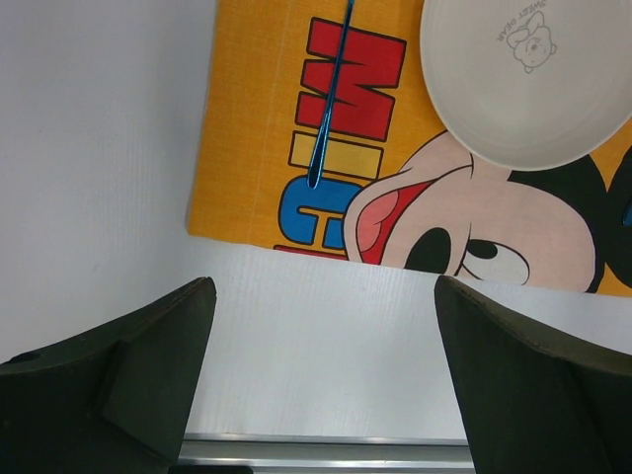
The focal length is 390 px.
- Report the depth value at point (612, 168). Answer in centimetres. Roughly is fine.
- 35 cm
- Could you estimate how far point (383, 303) is from the camera, in centimetres? Roughly is fine.
- 36 cm
- Let me know the depth of point (65, 66). Answer in centimetres. Roughly is fine.
- 26 cm
- What's the range from the camera to point (368, 77), in centimetres? Roughly is fine.
- 29 cm
- Estimate how far from the lens point (434, 216) is. Answer in centimetres. Roughly is fine.
- 34 cm
